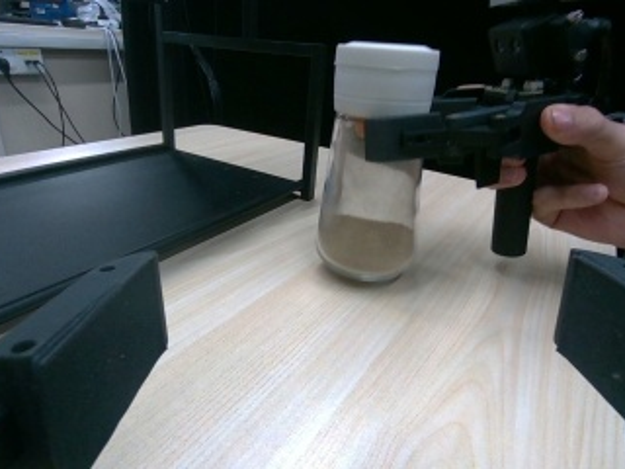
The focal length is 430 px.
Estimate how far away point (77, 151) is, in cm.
49.6
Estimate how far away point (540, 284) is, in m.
0.305
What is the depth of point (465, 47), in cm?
95.0
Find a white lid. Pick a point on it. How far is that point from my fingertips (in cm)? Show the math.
Where the fingertips would meet: at (364, 259), depth ≈ 11.2 cm
White lid: at (385, 73), depth ≈ 20.9 cm
Forward = object depth - fingertip depth = 20.9 - 11.2 = 9.7 cm
Right of the fingertips ≈ 2.0 cm
Down from the fingertips ≈ -8.6 cm
Total distance = √(forward² + right² + down²) = √(9.7² + 2.0² + (-8.6)²) = 13.1 cm
